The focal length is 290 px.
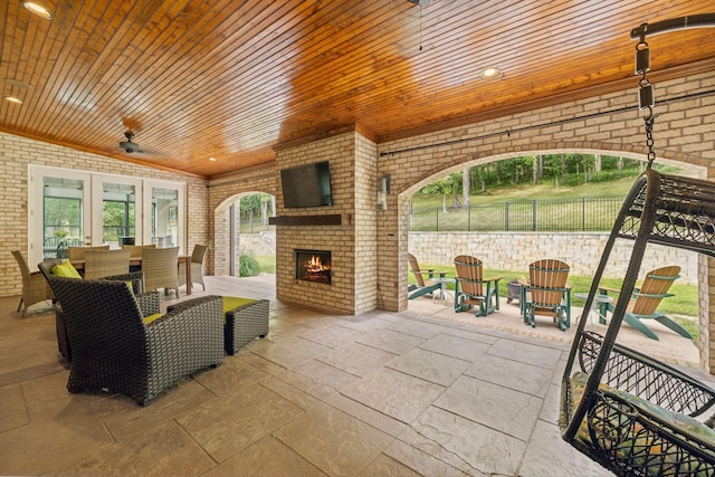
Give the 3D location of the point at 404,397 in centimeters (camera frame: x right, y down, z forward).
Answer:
(36, 122, 223)

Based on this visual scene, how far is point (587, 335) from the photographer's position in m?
1.84

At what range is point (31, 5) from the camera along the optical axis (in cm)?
216

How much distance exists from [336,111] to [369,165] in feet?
3.32

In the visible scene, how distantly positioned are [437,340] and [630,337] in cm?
282

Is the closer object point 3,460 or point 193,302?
point 3,460

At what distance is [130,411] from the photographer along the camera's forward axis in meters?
2.01

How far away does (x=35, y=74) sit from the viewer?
127 inches

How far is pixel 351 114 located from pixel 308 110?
1.91ft

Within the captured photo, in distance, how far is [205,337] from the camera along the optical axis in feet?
8.29

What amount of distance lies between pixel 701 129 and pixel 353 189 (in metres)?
3.65

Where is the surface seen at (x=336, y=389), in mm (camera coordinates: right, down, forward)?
(-165, 1204, 2318)

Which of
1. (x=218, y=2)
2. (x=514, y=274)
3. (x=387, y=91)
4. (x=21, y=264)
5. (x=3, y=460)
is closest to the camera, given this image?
(x=3, y=460)

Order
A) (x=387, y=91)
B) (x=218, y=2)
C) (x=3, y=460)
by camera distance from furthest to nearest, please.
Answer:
(x=387, y=91), (x=218, y=2), (x=3, y=460)

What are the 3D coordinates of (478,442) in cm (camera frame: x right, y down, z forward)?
(73, 123, 175)

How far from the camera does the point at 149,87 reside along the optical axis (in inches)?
134

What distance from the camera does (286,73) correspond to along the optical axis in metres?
3.02

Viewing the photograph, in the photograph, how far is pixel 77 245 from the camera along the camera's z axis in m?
6.22

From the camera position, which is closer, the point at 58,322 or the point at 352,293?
the point at 58,322

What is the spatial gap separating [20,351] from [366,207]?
4284 mm

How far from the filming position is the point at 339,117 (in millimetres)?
4160

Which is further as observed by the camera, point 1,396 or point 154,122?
point 154,122

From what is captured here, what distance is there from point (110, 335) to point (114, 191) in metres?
6.29
